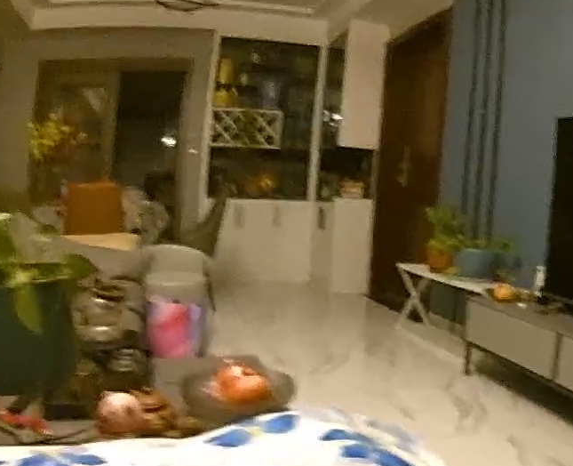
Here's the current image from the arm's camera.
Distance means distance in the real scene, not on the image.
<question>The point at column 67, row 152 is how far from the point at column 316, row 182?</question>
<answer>Looks like 241.3 cm.</answer>
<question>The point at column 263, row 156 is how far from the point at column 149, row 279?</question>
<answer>Looks like 291.9 cm.</answer>
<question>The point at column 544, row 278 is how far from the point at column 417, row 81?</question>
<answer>Looks like 226.7 cm.</answer>
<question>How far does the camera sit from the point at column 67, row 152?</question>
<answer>About 363.4 cm.</answer>
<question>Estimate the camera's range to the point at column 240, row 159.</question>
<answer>I'd say 512.8 cm.</answer>
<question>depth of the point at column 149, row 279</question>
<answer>240.7 cm from the camera.</answer>
